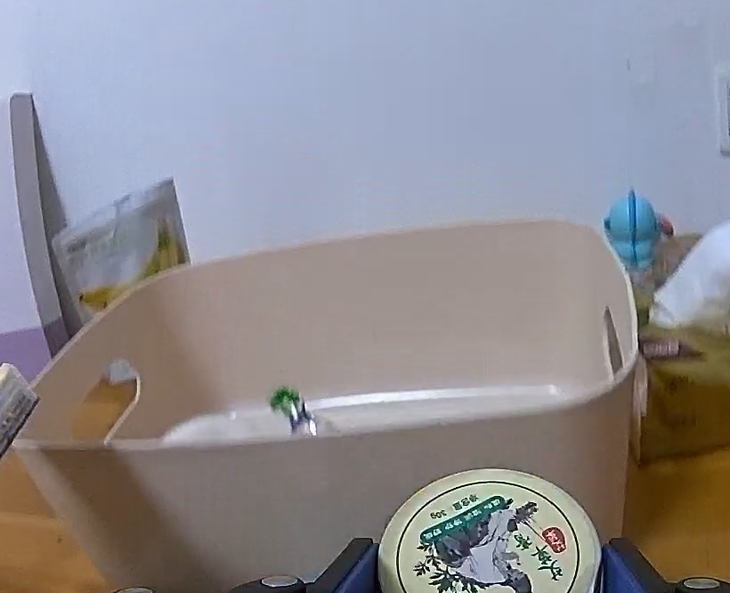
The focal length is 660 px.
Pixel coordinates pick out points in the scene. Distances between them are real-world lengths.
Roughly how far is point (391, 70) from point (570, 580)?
60.4 cm

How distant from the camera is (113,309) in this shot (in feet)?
1.32

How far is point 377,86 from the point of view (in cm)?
65.9

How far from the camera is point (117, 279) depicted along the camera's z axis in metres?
0.56

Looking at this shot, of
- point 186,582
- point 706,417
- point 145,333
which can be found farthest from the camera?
point 145,333

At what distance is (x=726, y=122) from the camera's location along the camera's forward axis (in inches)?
22.43

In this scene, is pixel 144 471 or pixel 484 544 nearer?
pixel 484 544

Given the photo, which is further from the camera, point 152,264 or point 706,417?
point 152,264

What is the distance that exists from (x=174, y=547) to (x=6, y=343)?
0.67 meters

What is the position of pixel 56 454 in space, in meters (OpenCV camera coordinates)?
(-0.136, 0.062, 0.260)

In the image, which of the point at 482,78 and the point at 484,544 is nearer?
the point at 484,544

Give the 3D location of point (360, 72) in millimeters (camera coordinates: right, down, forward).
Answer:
(-11, -229, 657)

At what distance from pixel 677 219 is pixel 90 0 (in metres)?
0.71

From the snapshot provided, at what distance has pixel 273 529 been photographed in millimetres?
253

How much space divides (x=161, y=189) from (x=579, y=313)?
38.6 cm

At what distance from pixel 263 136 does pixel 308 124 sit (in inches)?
2.13

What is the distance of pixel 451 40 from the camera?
62.0 centimetres

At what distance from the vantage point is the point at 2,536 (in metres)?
0.41

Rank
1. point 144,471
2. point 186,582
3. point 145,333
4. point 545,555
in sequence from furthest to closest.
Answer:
point 145,333 > point 186,582 > point 144,471 > point 545,555

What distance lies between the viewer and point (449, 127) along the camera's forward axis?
25.90 inches

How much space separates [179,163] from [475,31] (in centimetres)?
36.3

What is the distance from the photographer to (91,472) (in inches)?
10.22

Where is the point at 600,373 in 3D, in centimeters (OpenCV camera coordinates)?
(13.3, 4.2, 36.0)
